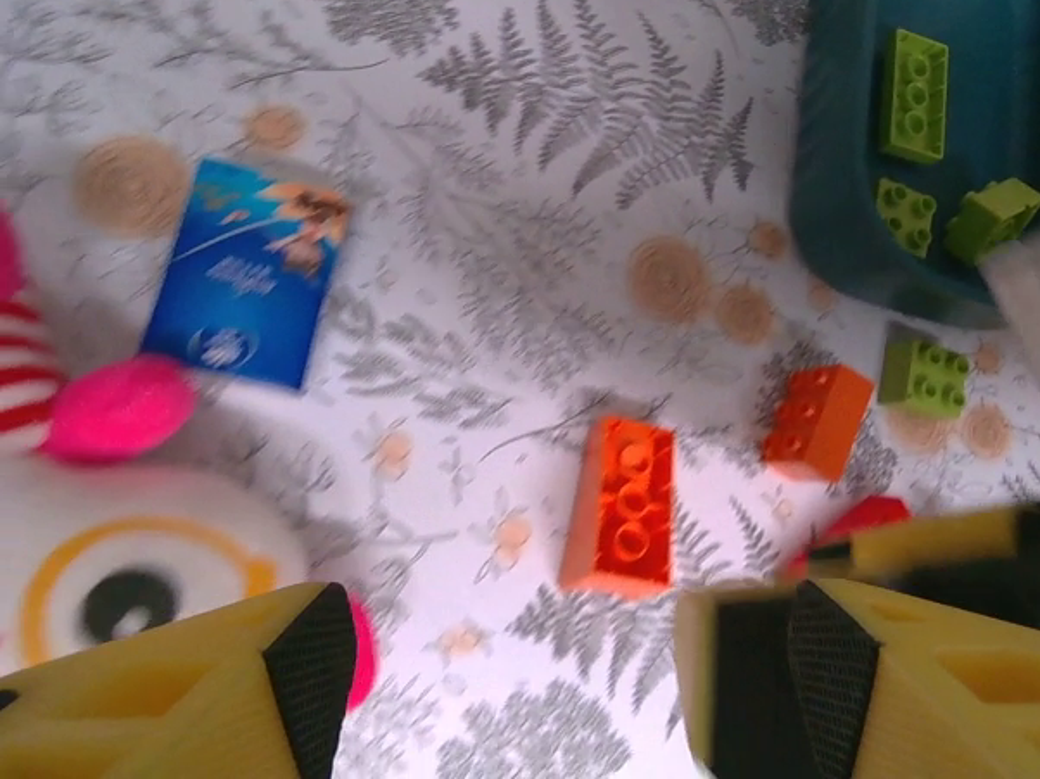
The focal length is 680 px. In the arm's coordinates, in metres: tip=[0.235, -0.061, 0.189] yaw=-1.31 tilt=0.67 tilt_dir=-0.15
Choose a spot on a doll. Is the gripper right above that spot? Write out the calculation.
Doll: pixel (120, 555)
Spot straight below the gripper: (431, 522)
Error right in the picture ≈ -0.087 m
Error up in the picture ≈ -0.002 m
Picture right, in the arm's axes = (cos(yaw), sin(yaw)) = (cos(-1.31), sin(-1.31)) = (0.258, -0.966)
Picture up, in the arm's axes = (-sin(yaw), cos(yaw)) = (0.966, 0.258)
Move = error right × picture right + error up × picture up = -0.087 × (0.258, -0.966) + (-0.002) × (0.966, 0.258) = (-0.024, 0.084) m
Goal = tip + move = (0.235, -0.061) + (-0.024, 0.084) = (0.211, 0.023) m
Length of the move = √((-0.024)² + 0.084²) = 0.087 m
Lined up (within 0.02 m)? 0.087 ≥ 0.02, so no
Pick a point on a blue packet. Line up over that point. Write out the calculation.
Blue packet: pixel (242, 270)
Spot straight below the gripper: (431, 522)
Error right in the picture ≈ -0.068 m
Error up in the picture ≈ 0.087 m
Picture right, in the arm's axes = (cos(yaw), sin(yaw)) = (cos(-1.31), sin(-1.31)) = (0.258, -0.966)
Picture up, in the arm's axes = (-sin(yaw), cos(yaw)) = (0.966, 0.258)
Move = error right × picture right + error up × picture up = -0.068 × (0.258, -0.966) + 0.087 × (0.966, 0.258) = (0.066, 0.088) m
Goal = tip + move = (0.235, -0.061) + (0.066, 0.088) = (0.301, 0.027) m
Length of the move = √(0.066² + 0.088²) = 0.110 m
Lined up to begin with (within 0.02 m)? 0.110 ≥ 0.02, so no
